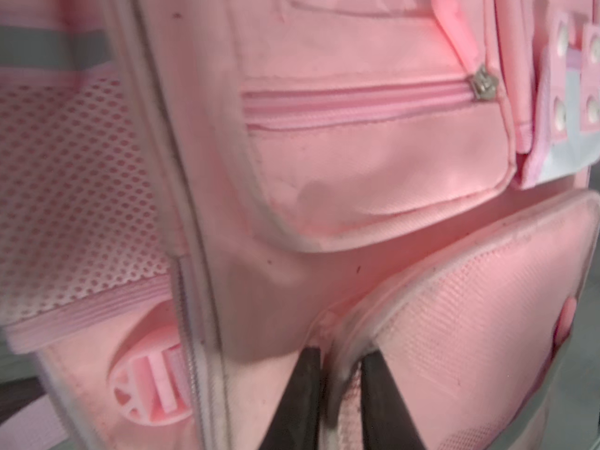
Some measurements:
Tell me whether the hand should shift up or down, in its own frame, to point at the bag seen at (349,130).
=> up
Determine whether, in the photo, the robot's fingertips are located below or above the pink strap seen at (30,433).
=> above
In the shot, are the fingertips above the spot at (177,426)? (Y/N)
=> Y
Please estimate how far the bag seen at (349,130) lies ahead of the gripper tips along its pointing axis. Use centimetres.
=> 2.6 centimetres
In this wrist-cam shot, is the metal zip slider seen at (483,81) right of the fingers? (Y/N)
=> Y
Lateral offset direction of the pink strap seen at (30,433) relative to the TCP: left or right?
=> left
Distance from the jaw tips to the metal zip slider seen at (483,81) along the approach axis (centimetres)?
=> 6.2 centimetres
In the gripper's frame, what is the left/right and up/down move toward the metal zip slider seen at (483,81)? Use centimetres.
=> right by 5.8 centimetres, up by 6.9 centimetres
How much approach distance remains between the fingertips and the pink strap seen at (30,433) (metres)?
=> 0.014 metres
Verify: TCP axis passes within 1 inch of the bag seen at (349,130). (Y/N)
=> N
